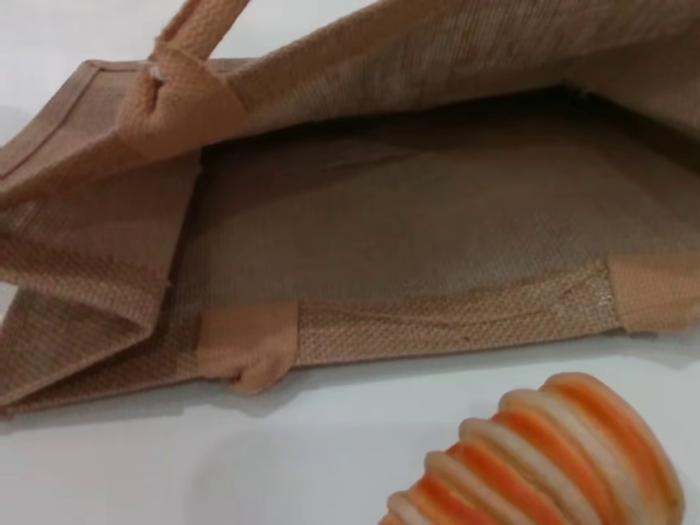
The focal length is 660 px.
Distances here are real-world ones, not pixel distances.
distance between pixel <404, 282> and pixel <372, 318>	2.0cm.
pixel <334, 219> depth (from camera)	25.5cm.
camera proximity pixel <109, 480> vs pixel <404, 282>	Pixel <109, 480>.
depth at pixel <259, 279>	23.2cm.
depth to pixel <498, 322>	21.3cm.
